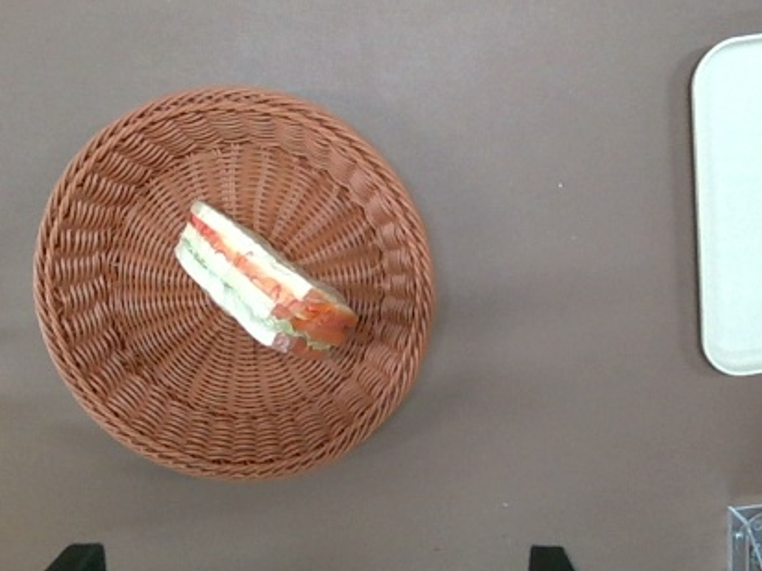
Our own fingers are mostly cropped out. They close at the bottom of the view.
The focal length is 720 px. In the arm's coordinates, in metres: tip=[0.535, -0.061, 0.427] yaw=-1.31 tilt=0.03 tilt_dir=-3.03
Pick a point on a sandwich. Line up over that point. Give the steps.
Sandwich: at (265, 276)
Where the gripper would land: (361, 289)
Gap right in the image ≈ -0.062 m
Gap up in the image ≈ 0.022 m
Image right, in the arm's axes = (cos(yaw), sin(yaw)) = (cos(-1.31), sin(-1.31)) = (0.258, -0.966)
Image up, in the arm's axes = (-sin(yaw), cos(yaw)) = (0.966, 0.258)
Move = gap right × image right + gap up × image up = -0.062 × (0.258, -0.966) + 0.022 × (0.966, 0.258) = (0.005, 0.066) m
New position = tip + move = (0.535, -0.061) + (0.005, 0.066) = (0.540, 0.005) m
Distance to move = √(0.005² + 0.066²) = 0.066 m
Lined up to begin with (within 0.02 m)? 0.066 ≥ 0.02, so no
